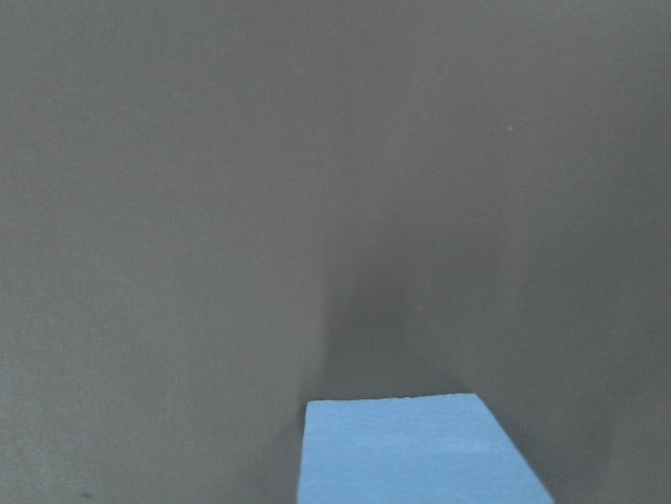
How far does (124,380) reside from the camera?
0.162 m

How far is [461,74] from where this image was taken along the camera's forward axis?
147 millimetres

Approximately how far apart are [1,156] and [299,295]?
102mm

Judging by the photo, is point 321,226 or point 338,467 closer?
point 338,467

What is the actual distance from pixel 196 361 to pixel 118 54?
0.323ft

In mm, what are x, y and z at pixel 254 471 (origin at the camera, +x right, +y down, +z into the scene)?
(-28, 75, 168)

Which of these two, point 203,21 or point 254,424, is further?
point 254,424

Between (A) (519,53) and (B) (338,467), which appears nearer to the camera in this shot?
(B) (338,467)

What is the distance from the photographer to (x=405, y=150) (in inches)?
5.94

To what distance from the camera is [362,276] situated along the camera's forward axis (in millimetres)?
157

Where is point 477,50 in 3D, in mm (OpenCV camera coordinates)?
(43, -61, 146)

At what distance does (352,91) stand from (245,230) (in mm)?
54

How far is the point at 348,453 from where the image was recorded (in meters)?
0.131

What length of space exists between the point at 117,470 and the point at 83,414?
0.023 metres

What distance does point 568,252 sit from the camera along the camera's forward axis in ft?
0.513

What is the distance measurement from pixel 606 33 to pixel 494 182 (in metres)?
0.055

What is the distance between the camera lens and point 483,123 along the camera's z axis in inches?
5.90

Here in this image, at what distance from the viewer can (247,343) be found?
0.526ft

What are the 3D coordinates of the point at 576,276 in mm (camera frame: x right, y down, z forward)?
(78, 7, 158)

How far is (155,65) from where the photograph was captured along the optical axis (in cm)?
14.6
